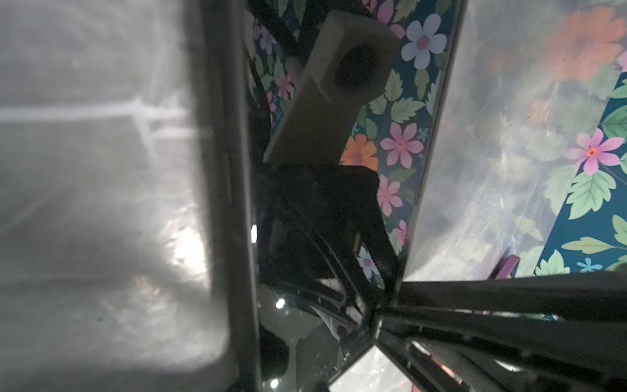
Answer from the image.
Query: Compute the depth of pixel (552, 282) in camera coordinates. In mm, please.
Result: 112 millimeters
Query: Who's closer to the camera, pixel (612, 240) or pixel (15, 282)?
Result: pixel (15, 282)
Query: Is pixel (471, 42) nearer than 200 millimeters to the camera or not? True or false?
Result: true
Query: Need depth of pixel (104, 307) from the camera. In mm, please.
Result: 54 millimeters
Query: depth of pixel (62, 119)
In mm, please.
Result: 43 millimeters
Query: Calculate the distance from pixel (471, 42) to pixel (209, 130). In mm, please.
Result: 113 millimeters
